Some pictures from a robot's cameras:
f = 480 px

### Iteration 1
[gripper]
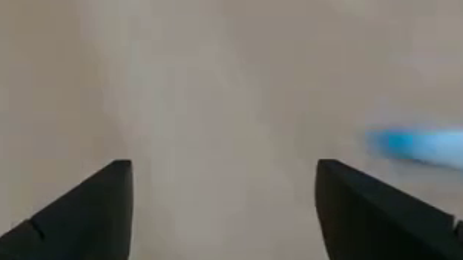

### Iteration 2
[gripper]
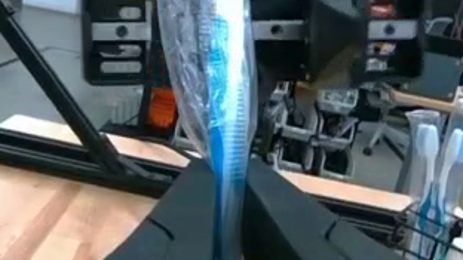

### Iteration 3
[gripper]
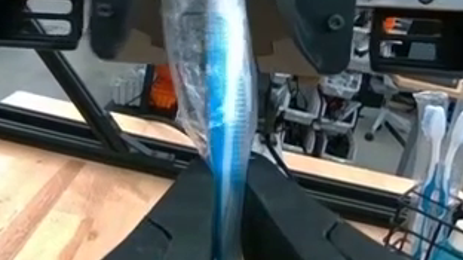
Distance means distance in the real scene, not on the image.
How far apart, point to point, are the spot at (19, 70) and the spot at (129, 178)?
308.3 centimetres
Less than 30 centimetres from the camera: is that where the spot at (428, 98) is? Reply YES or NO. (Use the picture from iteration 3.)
NO
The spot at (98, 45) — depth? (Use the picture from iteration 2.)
24.2 centimetres
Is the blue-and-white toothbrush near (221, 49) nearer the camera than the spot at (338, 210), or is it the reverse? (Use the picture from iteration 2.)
The blue-and-white toothbrush near (221, 49)
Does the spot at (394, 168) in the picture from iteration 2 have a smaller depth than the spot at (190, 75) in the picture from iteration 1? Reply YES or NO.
NO
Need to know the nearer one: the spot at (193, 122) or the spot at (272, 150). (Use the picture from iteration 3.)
The spot at (193, 122)
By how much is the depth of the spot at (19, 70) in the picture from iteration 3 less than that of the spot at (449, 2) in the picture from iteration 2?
132.1 centimetres
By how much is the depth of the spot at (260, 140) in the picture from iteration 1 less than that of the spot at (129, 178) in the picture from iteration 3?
42.5 centimetres
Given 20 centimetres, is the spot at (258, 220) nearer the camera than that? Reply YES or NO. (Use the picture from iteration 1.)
YES
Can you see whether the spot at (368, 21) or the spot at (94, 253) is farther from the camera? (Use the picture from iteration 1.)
The spot at (368, 21)
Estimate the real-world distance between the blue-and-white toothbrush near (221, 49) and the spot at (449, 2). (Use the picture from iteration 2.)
508.2 centimetres
